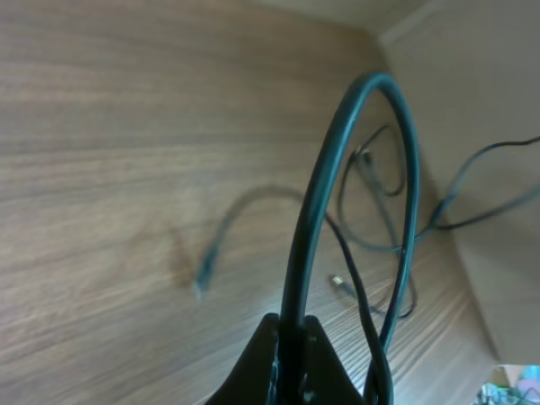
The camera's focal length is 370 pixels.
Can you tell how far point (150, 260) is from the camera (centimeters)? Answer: Around 37.8 centimeters
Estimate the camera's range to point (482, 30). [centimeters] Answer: Around 68.7 centimeters
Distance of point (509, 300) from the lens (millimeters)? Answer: Around 732 millimeters
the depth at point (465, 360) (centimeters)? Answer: Around 68.2 centimeters
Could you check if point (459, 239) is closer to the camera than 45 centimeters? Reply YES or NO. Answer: NO
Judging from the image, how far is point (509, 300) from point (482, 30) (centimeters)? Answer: Around 55.5 centimeters
